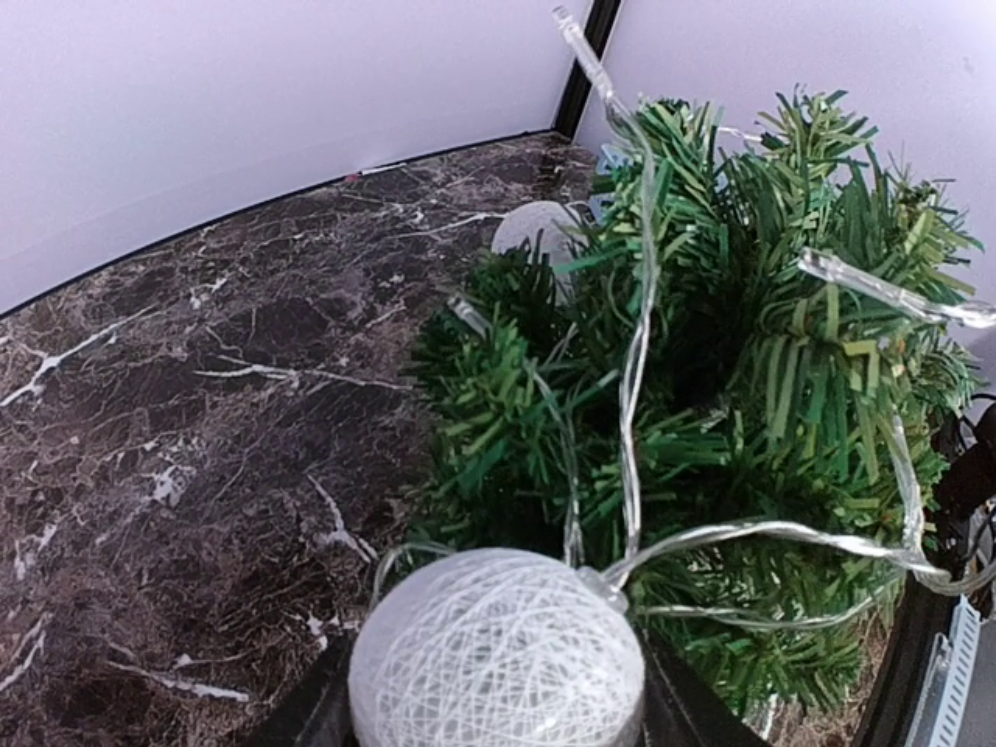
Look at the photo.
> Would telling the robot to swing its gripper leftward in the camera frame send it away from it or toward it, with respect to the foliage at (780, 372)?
Away from it
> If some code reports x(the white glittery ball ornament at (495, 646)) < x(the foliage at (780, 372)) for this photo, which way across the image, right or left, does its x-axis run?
Right
